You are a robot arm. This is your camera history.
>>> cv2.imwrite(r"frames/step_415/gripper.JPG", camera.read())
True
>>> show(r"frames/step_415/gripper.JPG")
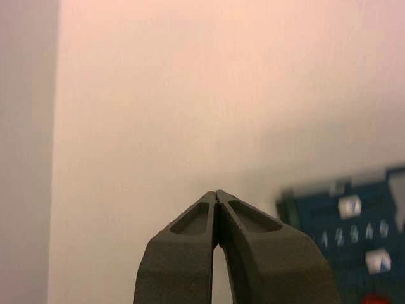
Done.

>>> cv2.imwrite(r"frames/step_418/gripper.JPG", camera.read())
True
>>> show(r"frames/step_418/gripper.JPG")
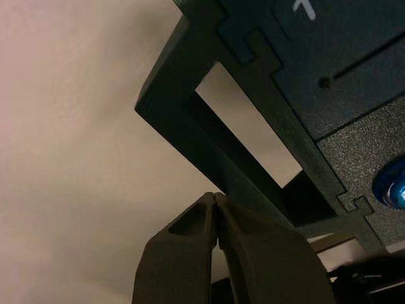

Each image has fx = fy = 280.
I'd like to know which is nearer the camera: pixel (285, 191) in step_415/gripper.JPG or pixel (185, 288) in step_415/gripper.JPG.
pixel (185, 288) in step_415/gripper.JPG
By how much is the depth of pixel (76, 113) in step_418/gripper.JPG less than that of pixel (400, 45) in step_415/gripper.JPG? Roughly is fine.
21 cm
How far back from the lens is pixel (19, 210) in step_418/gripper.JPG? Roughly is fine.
27 cm
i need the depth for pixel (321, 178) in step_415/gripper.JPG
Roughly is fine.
38 cm
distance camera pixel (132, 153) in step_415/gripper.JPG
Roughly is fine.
43 cm
